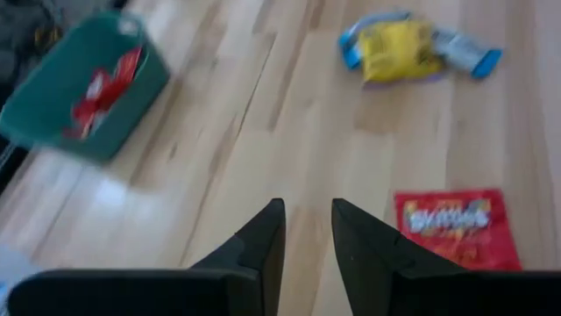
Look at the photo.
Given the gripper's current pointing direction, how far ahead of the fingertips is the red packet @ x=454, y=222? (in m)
Close to 0.102 m.

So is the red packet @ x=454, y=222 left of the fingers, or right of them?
Pretty sure it's right.

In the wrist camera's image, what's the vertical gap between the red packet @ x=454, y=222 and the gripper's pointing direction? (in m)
Shift 0.070 m down to line up.

